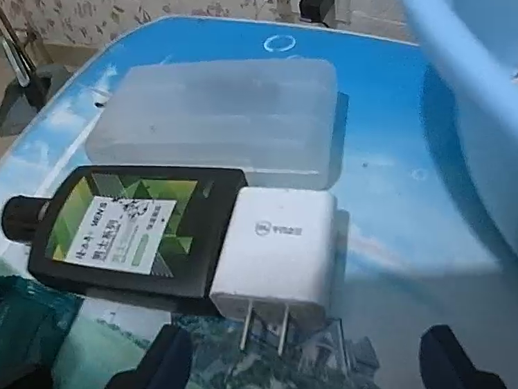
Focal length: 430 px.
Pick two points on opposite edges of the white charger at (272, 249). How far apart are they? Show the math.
True size: about 4.8 cm
Edge pixels: (268, 323), (277, 188)
Apparent size = sqrt((277 - 268)^2 + (323 - 188)^2) = 135 px
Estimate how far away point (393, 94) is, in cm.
21.8
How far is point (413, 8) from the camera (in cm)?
9.8
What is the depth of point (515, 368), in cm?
13.5
